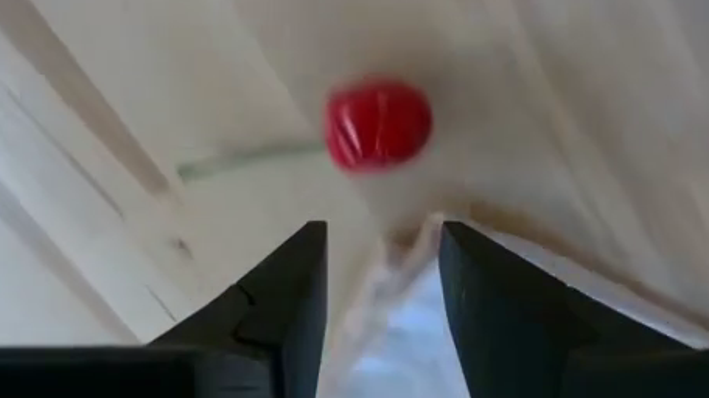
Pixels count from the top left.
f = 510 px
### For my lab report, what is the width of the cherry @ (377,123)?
About 2.7 cm, judging by the image.

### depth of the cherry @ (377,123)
Roughly 12.4 cm.

